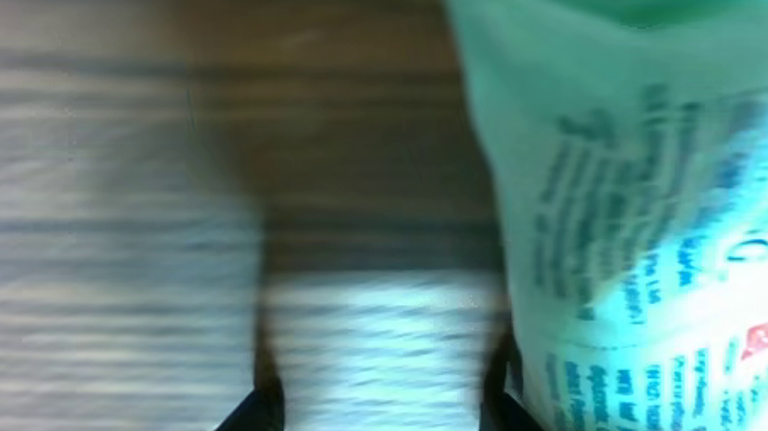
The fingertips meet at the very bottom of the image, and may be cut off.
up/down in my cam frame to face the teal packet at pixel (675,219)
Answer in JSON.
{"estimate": "up"}
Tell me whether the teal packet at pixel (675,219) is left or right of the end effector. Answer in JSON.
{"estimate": "right"}
